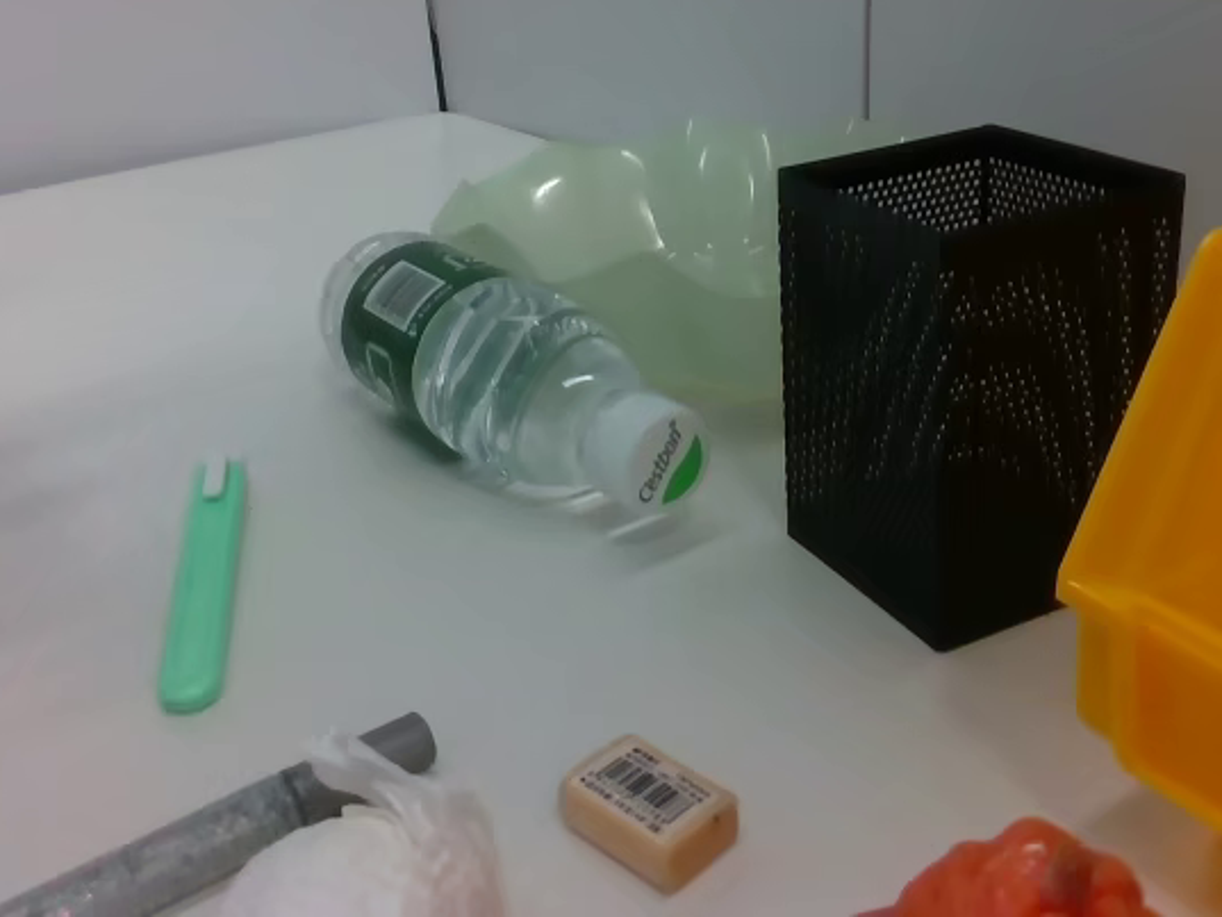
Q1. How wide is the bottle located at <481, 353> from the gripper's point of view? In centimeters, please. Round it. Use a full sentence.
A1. A grasp on the bottle located at <481, 353> requires a jaw opening of about 6cm.

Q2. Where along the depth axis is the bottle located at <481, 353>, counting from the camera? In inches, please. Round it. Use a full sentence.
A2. From where the picture was taken, the bottle located at <481, 353> is about 17in away.

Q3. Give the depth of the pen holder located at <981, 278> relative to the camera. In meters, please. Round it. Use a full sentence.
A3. Looking through the camera, the pen holder located at <981, 278> is about 0.31m away.

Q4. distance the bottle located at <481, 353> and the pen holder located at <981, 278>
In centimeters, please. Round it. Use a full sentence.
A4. The segment joining the bottle located at <481, 353> and the pen holder located at <981, 278> has a length of 17cm.

